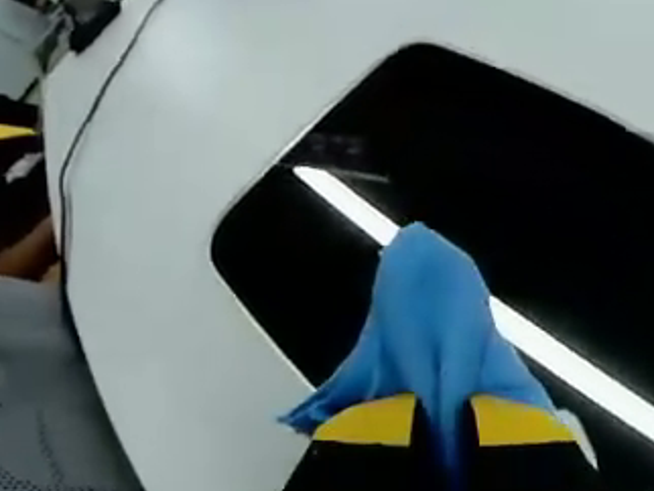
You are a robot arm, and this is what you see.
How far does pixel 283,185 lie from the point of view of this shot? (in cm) 20 centimetres
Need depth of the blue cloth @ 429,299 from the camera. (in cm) 12 centimetres
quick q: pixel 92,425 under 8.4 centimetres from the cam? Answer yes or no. No
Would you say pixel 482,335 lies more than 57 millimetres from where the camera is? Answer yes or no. Yes
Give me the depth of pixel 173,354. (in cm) 19 centimetres
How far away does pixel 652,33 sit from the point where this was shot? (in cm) 15 centimetres
